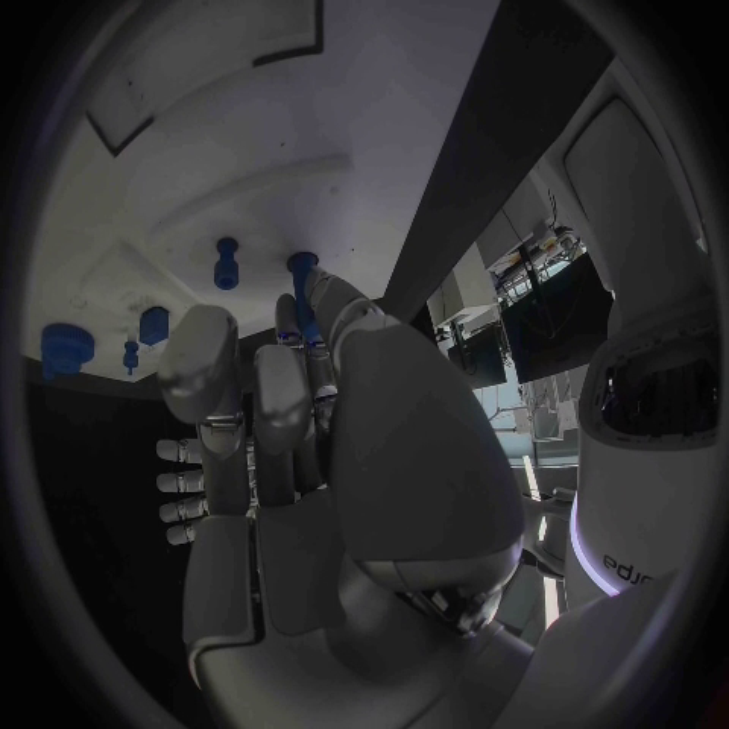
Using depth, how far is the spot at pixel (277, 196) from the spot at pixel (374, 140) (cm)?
5.0 cm
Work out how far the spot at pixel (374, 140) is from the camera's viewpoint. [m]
0.073 m
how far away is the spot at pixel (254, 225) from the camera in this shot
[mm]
89 mm
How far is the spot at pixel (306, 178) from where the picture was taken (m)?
0.077 m
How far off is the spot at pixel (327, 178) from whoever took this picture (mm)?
81 mm
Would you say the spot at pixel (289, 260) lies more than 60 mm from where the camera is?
yes
